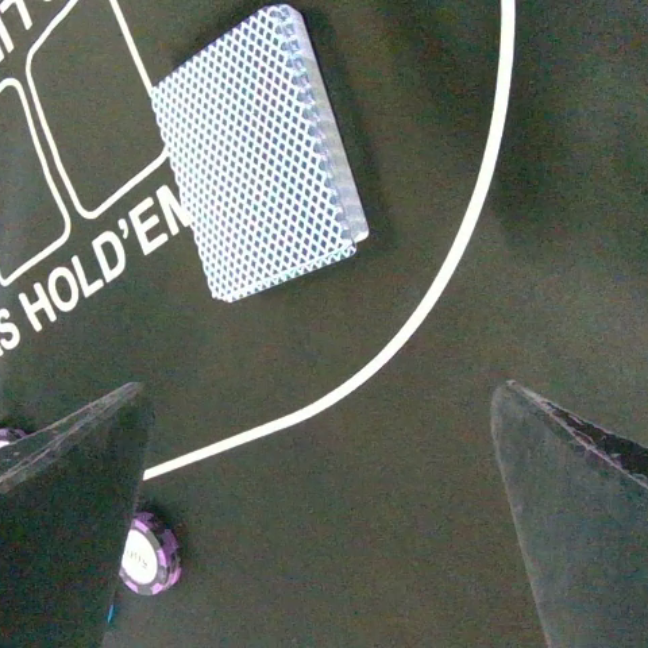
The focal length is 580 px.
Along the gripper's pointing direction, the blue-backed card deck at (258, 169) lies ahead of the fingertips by 9.6 centimetres.
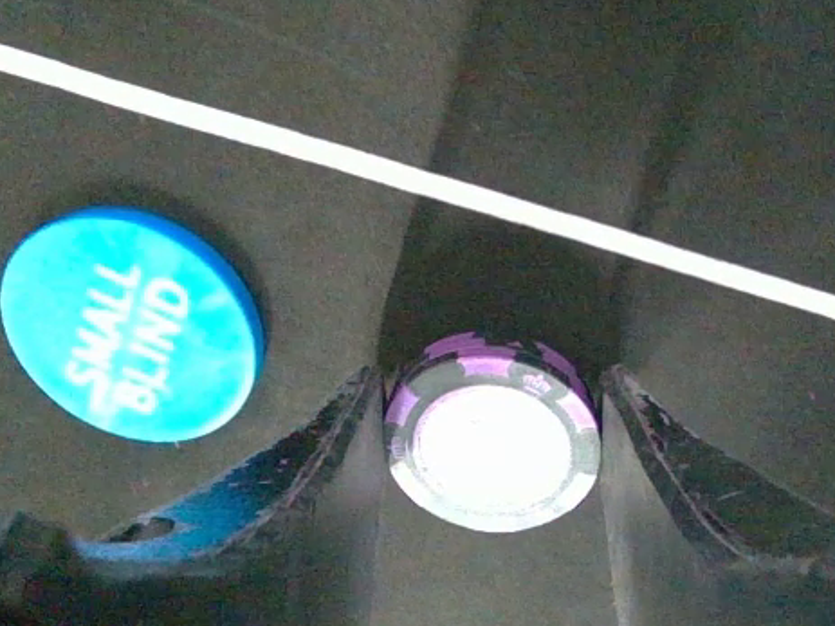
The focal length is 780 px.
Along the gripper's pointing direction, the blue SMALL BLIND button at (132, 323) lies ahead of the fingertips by 0.8 centimetres.
